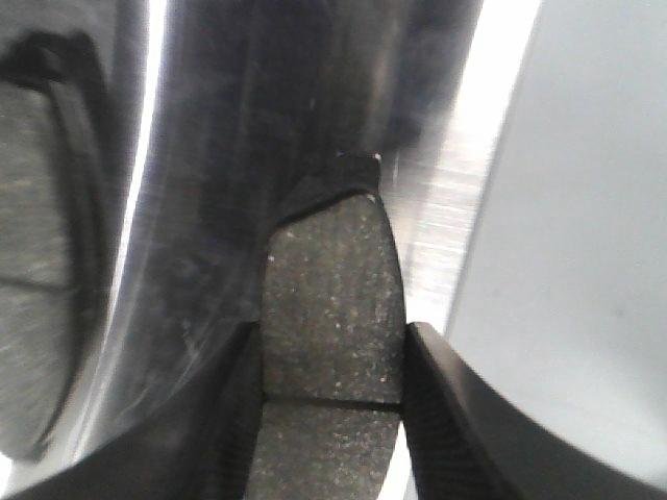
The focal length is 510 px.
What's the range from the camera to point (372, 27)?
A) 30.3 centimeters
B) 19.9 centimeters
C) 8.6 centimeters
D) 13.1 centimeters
D) 13.1 centimeters
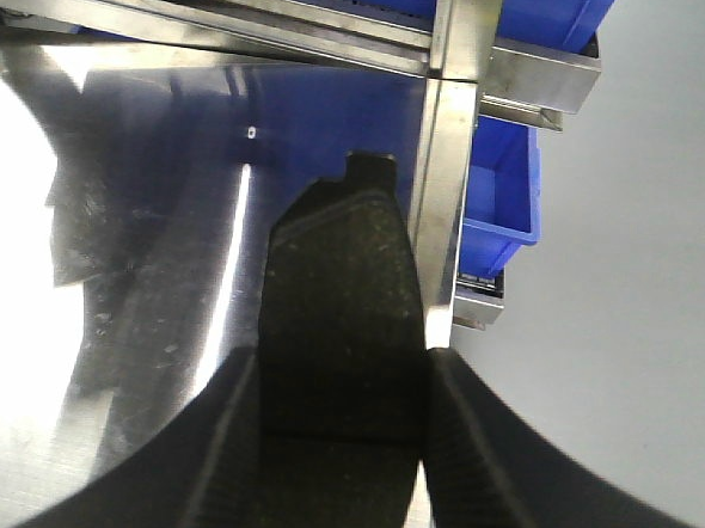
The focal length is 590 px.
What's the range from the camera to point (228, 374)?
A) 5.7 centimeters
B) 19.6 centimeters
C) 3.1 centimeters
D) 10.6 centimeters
D) 10.6 centimeters
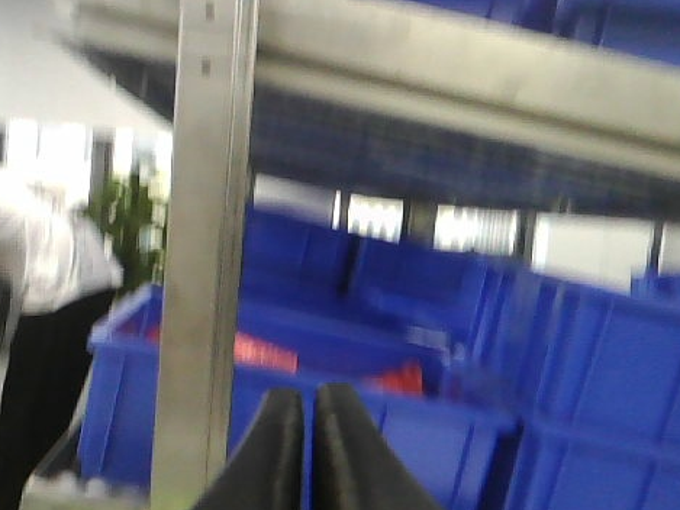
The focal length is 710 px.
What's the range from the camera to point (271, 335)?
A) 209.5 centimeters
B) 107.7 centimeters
B) 107.7 centimeters
